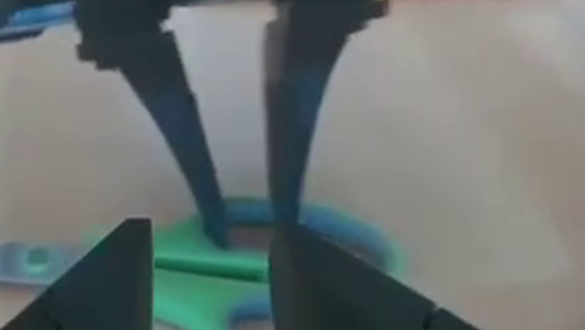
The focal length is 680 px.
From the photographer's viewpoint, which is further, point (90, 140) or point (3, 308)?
point (90, 140)

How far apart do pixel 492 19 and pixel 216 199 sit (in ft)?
0.598

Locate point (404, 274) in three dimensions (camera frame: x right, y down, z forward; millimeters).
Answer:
(33, 34, 221)

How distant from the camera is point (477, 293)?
220 mm

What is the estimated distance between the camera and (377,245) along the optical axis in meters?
0.230

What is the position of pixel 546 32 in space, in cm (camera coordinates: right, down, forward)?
(11.2, -6.0, 33.6)

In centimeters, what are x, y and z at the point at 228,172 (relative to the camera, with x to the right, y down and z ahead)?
(-2.5, 0.3, 25.6)

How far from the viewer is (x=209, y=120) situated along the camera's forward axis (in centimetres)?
27.4

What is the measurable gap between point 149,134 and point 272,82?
6.6 centimetres

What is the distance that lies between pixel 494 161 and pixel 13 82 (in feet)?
0.633

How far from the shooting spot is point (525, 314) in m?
0.217

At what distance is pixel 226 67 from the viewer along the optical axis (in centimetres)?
29.9

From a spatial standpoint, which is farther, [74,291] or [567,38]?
[567,38]

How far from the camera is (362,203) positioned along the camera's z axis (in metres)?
0.243

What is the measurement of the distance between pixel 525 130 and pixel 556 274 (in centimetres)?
7.0

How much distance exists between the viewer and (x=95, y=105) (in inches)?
10.57

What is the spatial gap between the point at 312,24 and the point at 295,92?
0.071 ft

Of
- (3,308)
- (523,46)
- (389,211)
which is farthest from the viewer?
(523,46)

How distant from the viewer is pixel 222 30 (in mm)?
318

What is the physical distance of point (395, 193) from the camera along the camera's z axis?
248mm

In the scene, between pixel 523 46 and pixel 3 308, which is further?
pixel 523 46

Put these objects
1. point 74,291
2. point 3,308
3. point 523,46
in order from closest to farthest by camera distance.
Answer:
point 74,291
point 3,308
point 523,46
